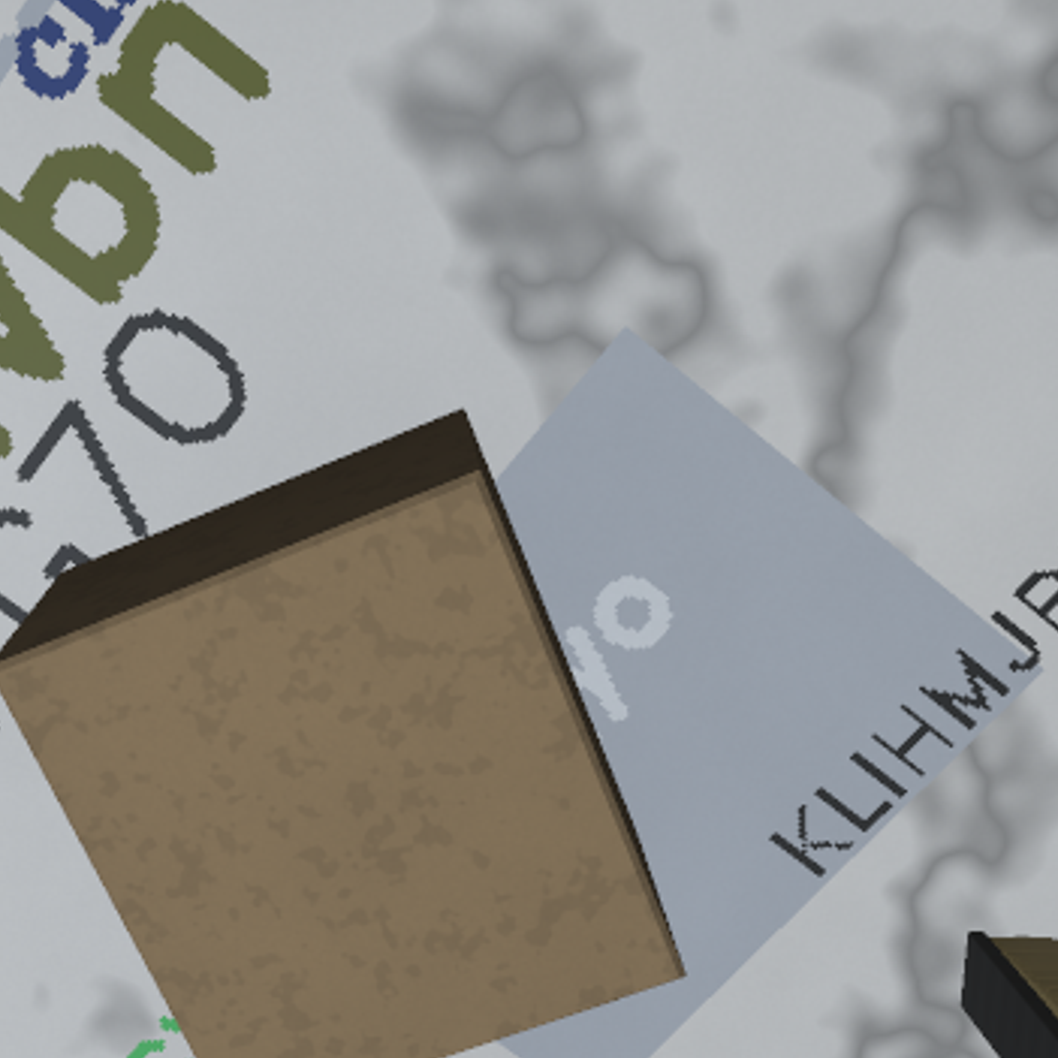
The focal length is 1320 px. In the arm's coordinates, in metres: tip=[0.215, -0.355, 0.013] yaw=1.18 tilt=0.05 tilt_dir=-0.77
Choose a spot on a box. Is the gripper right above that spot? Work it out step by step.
Box: pixel (339, 776)
Spot straight below the gripper: (385, 773)
Offset right in the picture ≈ -0.005 m
Offset up in the picture ≈ 0.000 m
Picture right, in the arm's axes = (cos(yaw), sin(yaw)) = (cos(1.18), sin(1.18)) = (0.381, 0.925)
Picture up, in the arm's axes = (-sin(yaw), cos(yaw)) = (-0.925, 0.381)
Move = offset right × picture right + offset up × picture up = -0.005 × (0.381, 0.925) + 0.000 × (-0.925, 0.381) = (-0.002, -0.005) m
Goal = tip + move = (0.215, -0.355) + (-0.002, -0.005) = (0.213, -0.360) m
Distance to move = √((-0.002)² + (-0.005)²) = 0.005 m
Lined up (within 0.02 m)? 0.005 < 0.02, so yes
